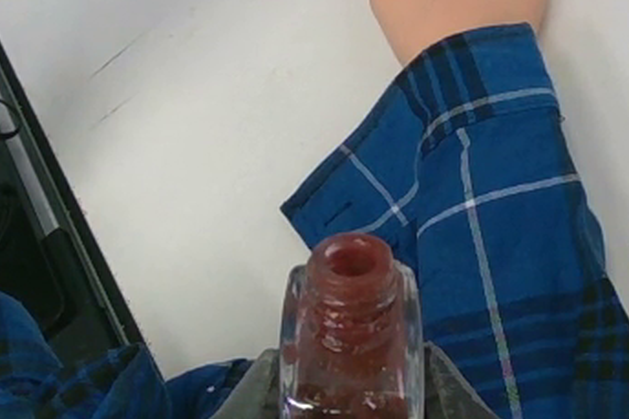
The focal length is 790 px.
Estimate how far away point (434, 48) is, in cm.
34.9
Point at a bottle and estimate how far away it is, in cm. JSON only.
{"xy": [350, 344], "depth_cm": 11.0}
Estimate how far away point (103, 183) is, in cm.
46.5
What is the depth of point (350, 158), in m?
0.383
